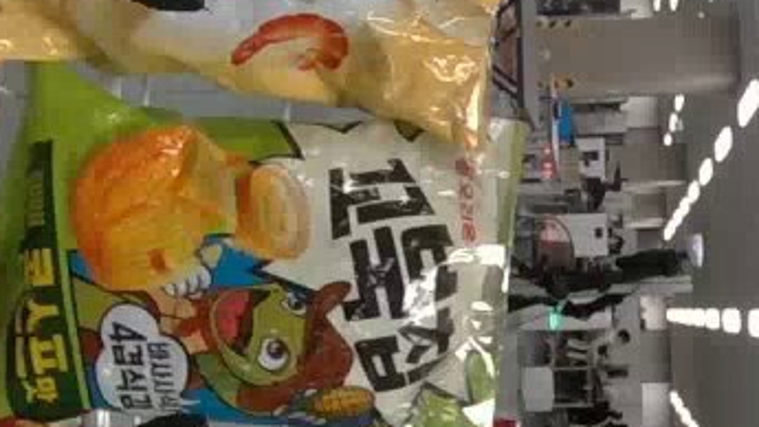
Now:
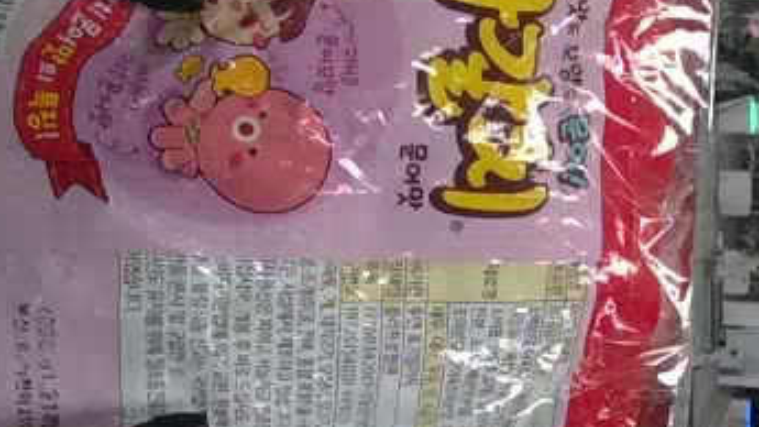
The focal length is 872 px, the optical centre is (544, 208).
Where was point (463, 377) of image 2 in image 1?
out of view
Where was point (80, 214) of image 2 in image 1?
out of view
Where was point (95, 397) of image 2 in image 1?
out of view
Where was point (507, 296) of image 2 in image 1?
out of view
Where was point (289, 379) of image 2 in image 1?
out of view
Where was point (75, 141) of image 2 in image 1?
out of view
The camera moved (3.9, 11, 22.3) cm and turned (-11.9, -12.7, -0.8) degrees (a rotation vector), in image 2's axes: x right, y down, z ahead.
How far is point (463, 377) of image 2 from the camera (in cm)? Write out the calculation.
Same point in image 1: out of view, so can't triangulate
Depth ≈ 19.9 cm
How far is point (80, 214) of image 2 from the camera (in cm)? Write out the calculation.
Same point in image 1: out of view, so can't triangulate
Depth ≈ 17.1 cm
